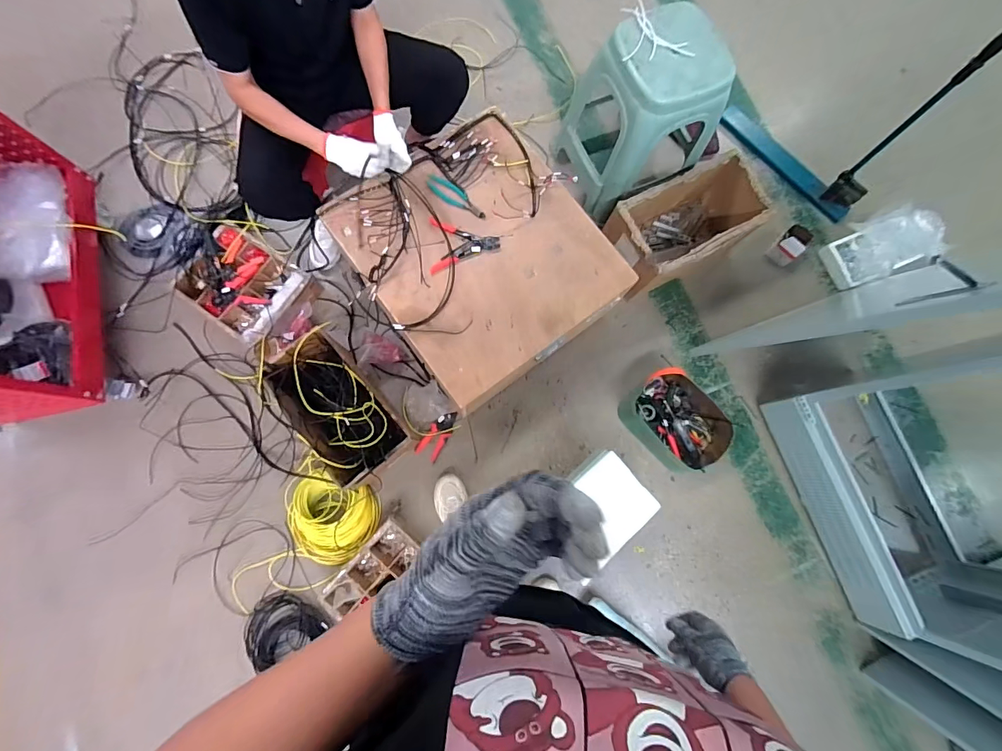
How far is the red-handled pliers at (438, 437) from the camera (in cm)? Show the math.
Edge pixels: (457, 414), (430, 458)
Physical span across the view: about 16.0 cm
Apparent span = sqrt((457 - 430)^2 + (458 - 414)^2) = 52 px
Focal length: about 430 px
Distance = focal length * physical span / apparent span = 430 * 16.0 / 52 = 132.3 cm
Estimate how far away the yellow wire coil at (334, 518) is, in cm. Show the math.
Edge pixels: (286, 516), (382, 516)
Physical span across the view: about 27.4 cm
Apparent span = 382 - 286 = 96 px
Distance = focal length * physical span / apparent span = 430 * 27.4 / 96 = 122.7 cm
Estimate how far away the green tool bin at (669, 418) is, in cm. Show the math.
Edge pixels: (641, 385), (717, 461)
Physical span across the view: about 34.3 cm
Apparent span = sqrt((717 - 641)^2 + (461 - 385)^2) = 107 px
Distance = focal length * physical span / apparent span = 430 * 34.3 / 107 = 137.8 cm
